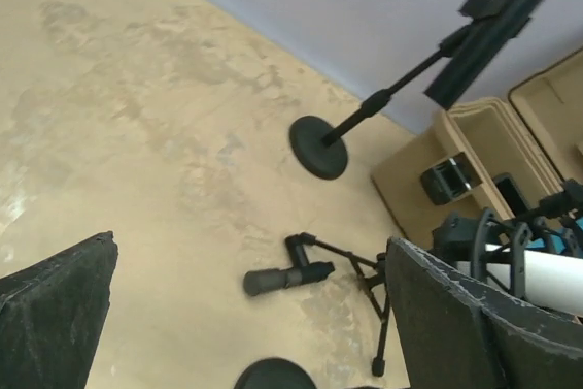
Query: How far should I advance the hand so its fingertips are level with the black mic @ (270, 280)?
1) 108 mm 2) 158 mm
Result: 2)
